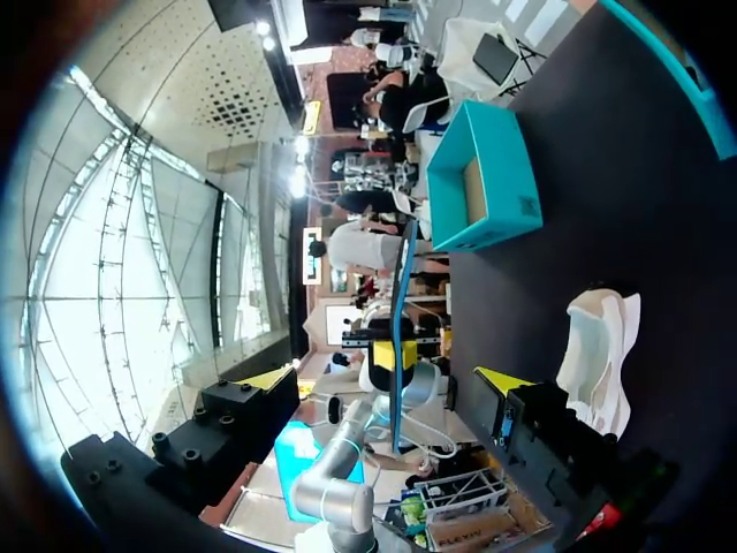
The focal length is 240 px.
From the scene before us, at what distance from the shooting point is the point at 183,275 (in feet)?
12.489

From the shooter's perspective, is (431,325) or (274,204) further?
(274,204)

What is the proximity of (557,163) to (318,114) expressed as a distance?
6285 millimetres

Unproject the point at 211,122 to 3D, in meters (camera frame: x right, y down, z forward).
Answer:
(-4.011, -3.705, 3.550)

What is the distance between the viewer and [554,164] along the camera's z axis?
0.343m

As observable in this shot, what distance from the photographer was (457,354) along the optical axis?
918 mm

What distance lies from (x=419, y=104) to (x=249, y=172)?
5298 mm

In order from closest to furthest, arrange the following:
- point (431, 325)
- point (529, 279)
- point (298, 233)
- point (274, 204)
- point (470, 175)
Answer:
point (529, 279)
point (470, 175)
point (431, 325)
point (274, 204)
point (298, 233)

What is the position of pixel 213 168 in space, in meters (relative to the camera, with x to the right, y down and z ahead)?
(-4.192, -2.800, 4.326)

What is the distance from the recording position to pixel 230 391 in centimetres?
7.0

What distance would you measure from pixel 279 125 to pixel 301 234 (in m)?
3.266

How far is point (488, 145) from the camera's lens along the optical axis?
402 mm

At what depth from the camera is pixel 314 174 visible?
19.141 ft

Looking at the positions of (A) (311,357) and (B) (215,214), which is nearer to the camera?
(B) (215,214)

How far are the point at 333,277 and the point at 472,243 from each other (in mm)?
6746

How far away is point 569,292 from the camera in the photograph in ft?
1.146

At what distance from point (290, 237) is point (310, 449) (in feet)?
20.937

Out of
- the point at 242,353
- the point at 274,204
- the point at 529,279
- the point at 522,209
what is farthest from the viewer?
the point at 274,204

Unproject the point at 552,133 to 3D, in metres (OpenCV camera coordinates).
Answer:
(0.328, -0.296, 0.323)

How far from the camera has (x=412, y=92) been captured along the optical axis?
58.72 inches

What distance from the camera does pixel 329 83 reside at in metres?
4.252

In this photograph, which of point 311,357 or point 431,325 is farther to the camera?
point 311,357

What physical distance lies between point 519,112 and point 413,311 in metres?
2.493
